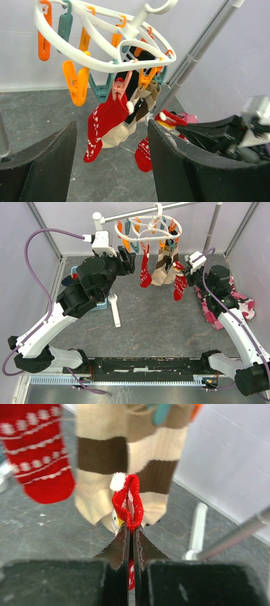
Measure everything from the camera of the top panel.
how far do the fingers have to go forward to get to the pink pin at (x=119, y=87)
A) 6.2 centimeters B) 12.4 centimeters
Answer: B
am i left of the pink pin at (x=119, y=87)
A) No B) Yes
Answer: B
